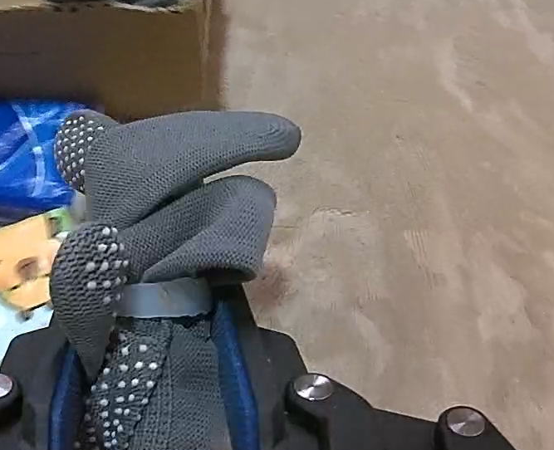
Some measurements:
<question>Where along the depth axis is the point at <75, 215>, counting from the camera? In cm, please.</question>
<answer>18.2 centimeters.</answer>
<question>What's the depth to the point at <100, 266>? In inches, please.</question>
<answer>3.6 inches.</answer>
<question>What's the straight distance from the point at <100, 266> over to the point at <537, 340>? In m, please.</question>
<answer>0.182 meters.</answer>
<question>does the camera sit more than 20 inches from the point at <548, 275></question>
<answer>No.</answer>
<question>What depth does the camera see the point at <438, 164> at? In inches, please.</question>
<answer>9.2 inches.</answer>
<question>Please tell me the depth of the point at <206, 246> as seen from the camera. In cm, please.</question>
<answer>10.0 centimeters.</answer>
